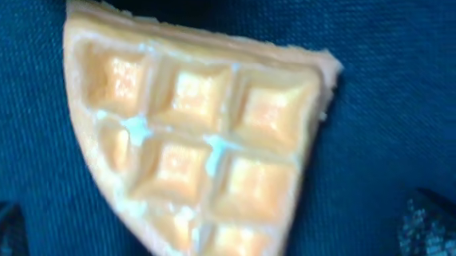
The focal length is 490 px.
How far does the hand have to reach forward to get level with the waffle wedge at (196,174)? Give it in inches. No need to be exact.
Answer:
1
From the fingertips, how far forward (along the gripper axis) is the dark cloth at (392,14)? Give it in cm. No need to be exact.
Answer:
6
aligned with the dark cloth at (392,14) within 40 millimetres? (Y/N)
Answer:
N
